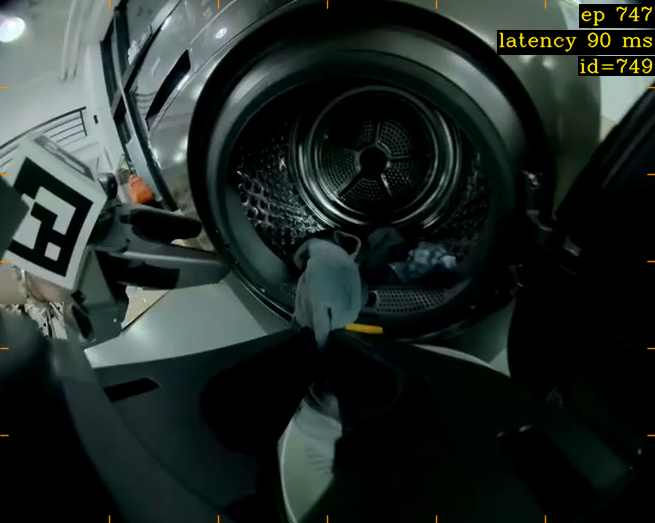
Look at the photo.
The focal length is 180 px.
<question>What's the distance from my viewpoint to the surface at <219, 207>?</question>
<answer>Approximately 24.6 cm.</answer>
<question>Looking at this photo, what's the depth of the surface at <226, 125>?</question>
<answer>Approximately 15.2 cm.</answer>
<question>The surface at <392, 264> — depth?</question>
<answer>Approximately 40.6 cm.</answer>
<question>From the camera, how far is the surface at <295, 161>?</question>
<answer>Approximately 58.4 cm.</answer>
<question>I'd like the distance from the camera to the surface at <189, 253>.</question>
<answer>Approximately 12.4 cm.</answer>
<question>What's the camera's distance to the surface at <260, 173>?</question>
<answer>Approximately 47.2 cm.</answer>
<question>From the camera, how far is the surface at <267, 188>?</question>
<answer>Approximately 51.3 cm.</answer>
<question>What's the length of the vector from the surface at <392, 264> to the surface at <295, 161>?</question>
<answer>Approximately 49.2 cm.</answer>
